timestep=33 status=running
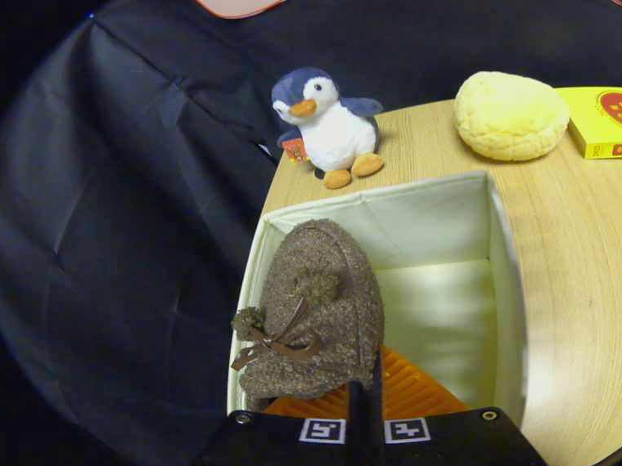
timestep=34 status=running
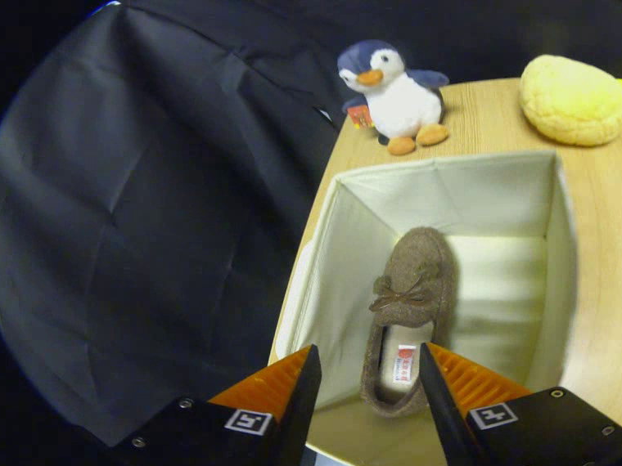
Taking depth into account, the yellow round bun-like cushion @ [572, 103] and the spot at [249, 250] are 0.817 metres apart.
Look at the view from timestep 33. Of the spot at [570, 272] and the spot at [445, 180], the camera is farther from the spot at [570, 272].
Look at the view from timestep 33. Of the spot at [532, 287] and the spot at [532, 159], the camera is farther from the spot at [532, 159].
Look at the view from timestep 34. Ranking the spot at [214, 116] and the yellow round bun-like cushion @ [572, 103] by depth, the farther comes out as the spot at [214, 116].
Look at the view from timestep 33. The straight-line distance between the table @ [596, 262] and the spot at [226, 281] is 0.883 metres.
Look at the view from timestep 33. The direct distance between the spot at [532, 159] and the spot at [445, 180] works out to 0.272 metres.
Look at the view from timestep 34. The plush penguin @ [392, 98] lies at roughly 0.335 metres from the camera.
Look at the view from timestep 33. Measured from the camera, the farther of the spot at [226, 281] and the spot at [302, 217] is the spot at [226, 281].
